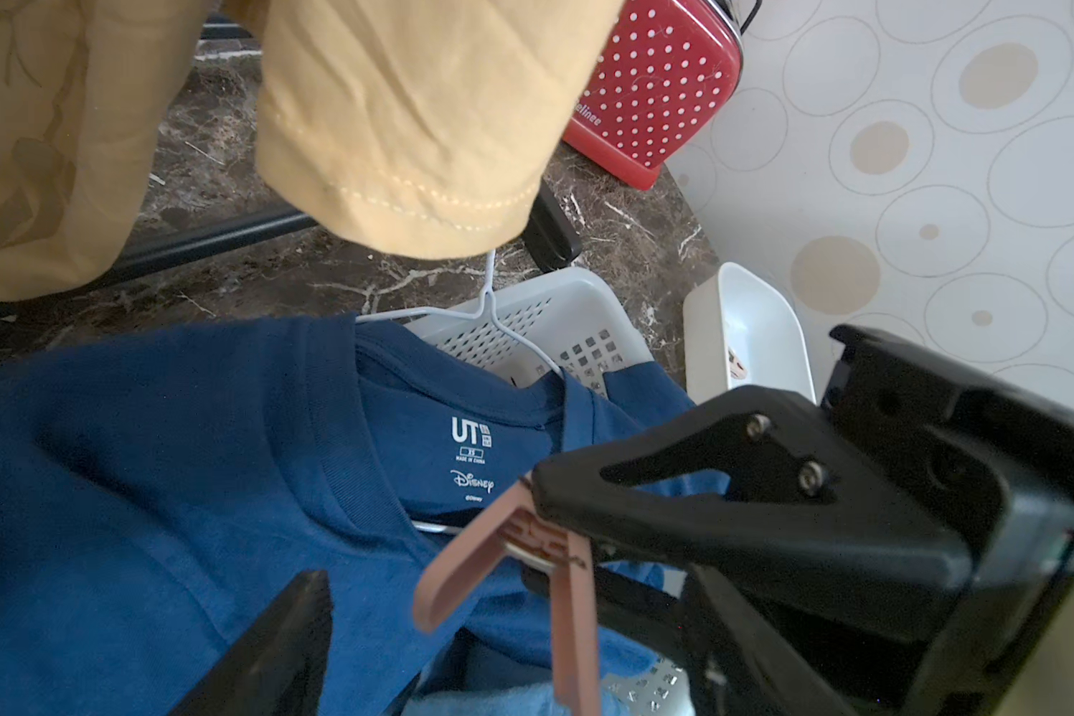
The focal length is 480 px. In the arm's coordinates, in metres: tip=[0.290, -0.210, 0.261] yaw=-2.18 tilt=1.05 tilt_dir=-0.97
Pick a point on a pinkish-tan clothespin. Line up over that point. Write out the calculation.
Pinkish-tan clothespin: at (471, 561)
Spot straight below the gripper: (479, 596)
Error right in the picture ~ -0.003 m
Error up in the picture ~ 0.005 m
Picture right, in the arm's axes = (cos(yaw), sin(yaw)) = (cos(-2.18), sin(-2.18)) = (-0.572, -0.820)
Picture up, in the arm's axes = (-sin(yaw), cos(yaw)) = (0.820, -0.572)
Move = error right * picture right + error up * picture up = -0.003 * (-0.572, -0.820) + 0.005 * (0.820, -0.572) = (0.006, 0.000) m
Target = tip + move = (0.290, -0.210) + (0.006, 0.000) = (0.296, -0.210) m
Distance to move = sqrt(0.006**2 + 0.000**2) = 0.006 m
Lined up before moving (within 0.02 m)? 0.006 < 0.02, so yes
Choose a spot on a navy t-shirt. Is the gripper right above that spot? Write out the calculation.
Navy t-shirt: at (119, 490)
Spot straight below the gripper: (479, 596)
Error right in the picture ~ -0.080 m
Error up in the picture ~ 0.029 m
Picture right, in the arm's axes = (cos(yaw), sin(yaw)) = (cos(-2.18), sin(-2.18)) = (-0.572, -0.820)
Picture up, in the arm's axes = (-sin(yaw), cos(yaw)) = (0.820, -0.572)
Move = error right * picture right + error up * picture up = -0.080 * (-0.572, -0.820) + 0.029 * (0.820, -0.572) = (0.070, 0.049) m
Target = tip + move = (0.290, -0.210) + (0.070, 0.049) = (0.360, -0.161) m
Distance to move = sqrt(0.070**2 + 0.049**2) = 0.085 m
Lined up (within 0.02 m)? 0.085 >= 0.02, so no
